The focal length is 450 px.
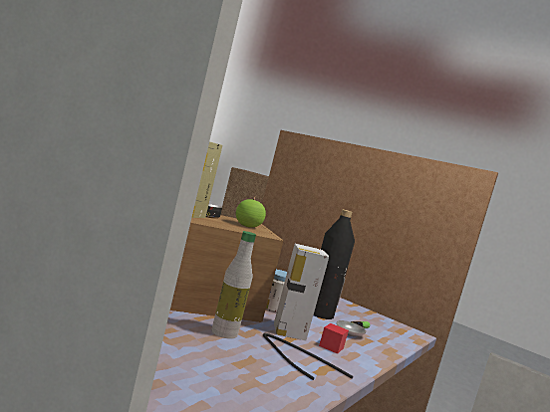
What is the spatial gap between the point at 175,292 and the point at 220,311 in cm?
13.8

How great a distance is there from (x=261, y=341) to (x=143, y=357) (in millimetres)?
655

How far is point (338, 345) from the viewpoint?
3.375 ft

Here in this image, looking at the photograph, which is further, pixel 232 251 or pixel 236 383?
pixel 232 251

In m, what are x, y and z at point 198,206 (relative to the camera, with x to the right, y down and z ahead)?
(-0.187, 0.001, 1.094)

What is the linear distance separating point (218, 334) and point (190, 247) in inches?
8.19

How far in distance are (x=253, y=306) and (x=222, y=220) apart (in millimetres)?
237

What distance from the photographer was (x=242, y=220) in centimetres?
113.7

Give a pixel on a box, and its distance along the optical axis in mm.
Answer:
(300, 292), 1044 mm

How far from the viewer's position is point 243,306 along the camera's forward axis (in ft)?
3.168

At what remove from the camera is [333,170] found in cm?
170.6

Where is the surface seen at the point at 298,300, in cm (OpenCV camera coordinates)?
(5.5, 22.1, 104.6)

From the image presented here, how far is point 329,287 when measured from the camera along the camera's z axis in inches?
49.23

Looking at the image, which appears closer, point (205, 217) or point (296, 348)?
point (296, 348)

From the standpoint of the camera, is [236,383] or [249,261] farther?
[249,261]

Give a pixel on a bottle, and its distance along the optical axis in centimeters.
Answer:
(234, 291), 94.7 centimeters

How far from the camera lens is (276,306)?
120.0cm

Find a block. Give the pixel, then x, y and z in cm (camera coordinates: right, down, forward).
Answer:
(333, 337), at (13.5, 30.7, 103.4)

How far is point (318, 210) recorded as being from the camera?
5.677 ft

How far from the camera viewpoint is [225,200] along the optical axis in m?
2.818
